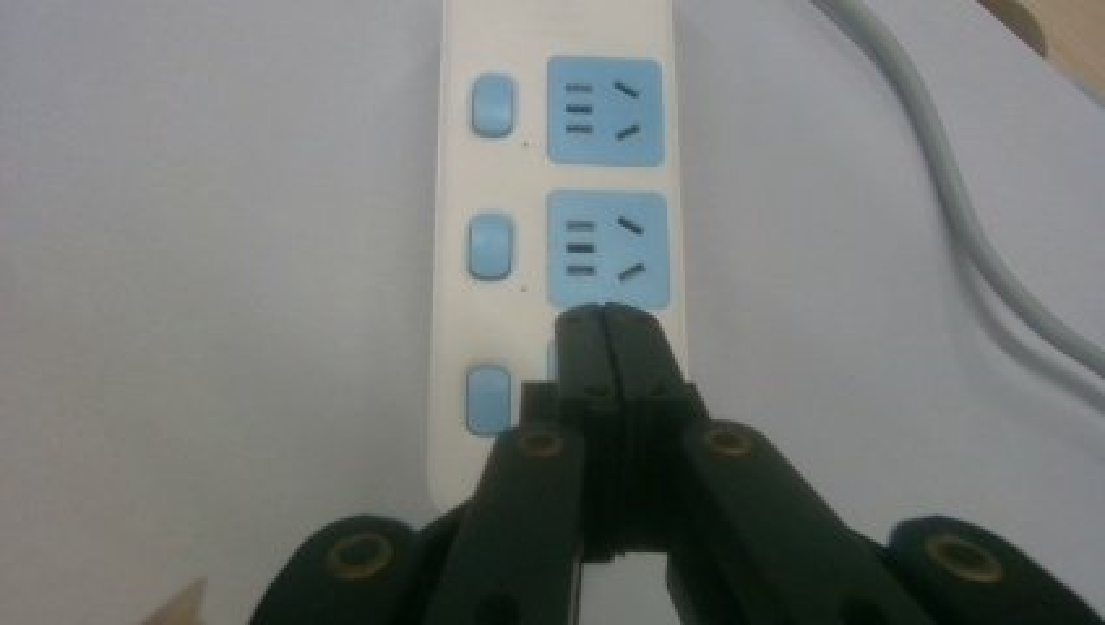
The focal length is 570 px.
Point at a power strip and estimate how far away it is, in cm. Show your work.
Position in the image: (561, 196)
Opposite edges: (436, 255), (681, 255)
Span in the image = 681 − 436 = 245 px
True span ≈ 6.9 cm
Distance from the camera = focal length × true span ÷ span in the image = 570 × 6.9 ÷ 245 = 16.1 cm
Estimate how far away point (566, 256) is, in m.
0.160
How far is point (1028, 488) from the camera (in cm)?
19.0
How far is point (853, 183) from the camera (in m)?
0.203
